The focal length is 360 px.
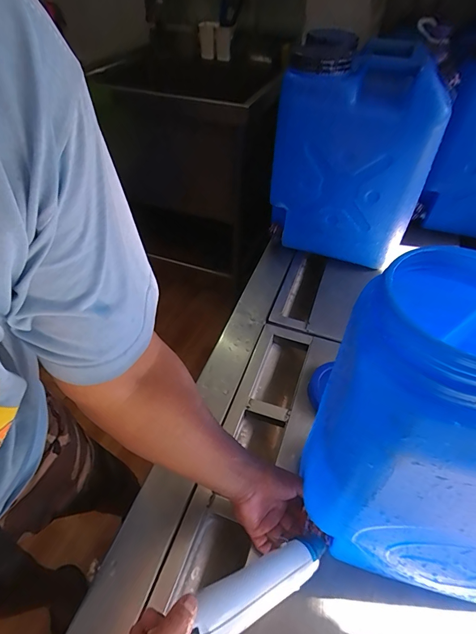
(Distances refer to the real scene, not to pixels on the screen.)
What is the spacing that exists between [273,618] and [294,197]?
2.588ft

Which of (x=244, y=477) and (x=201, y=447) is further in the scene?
(x=244, y=477)

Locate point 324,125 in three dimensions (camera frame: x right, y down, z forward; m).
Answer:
(0.175, -0.388, 0.724)

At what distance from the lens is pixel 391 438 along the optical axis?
236 mm

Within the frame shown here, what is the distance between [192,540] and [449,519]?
394mm

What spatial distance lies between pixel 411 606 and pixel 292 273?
0.67 m

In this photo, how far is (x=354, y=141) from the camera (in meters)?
0.71

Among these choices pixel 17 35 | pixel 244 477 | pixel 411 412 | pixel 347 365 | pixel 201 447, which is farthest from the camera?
pixel 244 477

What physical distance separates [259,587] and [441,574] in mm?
179

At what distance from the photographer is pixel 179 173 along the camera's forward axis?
62.21 inches

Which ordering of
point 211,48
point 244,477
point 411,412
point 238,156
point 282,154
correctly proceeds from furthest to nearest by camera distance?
point 211,48 > point 238,156 > point 282,154 > point 244,477 > point 411,412

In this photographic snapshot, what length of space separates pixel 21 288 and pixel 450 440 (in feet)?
0.93

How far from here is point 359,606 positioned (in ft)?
1.52

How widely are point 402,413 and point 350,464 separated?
0.259 ft

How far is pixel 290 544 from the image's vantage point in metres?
0.42

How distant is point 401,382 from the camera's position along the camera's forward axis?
0.755ft

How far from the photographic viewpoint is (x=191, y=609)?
12.38 inches

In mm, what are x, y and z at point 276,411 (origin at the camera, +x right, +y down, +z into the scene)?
(70, 172, 652)

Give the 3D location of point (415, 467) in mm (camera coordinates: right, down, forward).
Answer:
(118, 100, 238)

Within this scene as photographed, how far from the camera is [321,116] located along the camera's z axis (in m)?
0.71

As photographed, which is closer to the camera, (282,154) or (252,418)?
(252,418)

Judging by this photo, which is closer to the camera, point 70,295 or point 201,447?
point 70,295

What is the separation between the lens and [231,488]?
43.6cm
